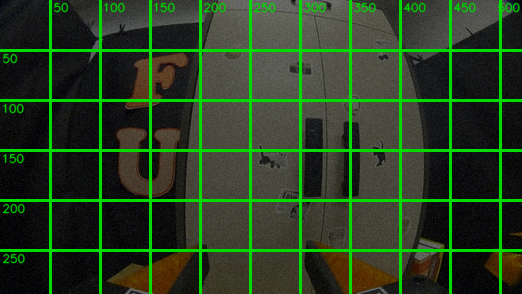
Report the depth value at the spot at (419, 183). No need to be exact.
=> about 375 mm
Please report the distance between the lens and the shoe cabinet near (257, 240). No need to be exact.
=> about 354 mm
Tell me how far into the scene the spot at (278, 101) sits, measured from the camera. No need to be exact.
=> about 390 mm
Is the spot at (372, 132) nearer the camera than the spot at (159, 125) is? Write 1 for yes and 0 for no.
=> 1
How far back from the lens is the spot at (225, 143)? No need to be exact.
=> about 373 mm
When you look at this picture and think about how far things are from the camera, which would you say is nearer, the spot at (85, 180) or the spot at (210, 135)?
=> the spot at (210, 135)
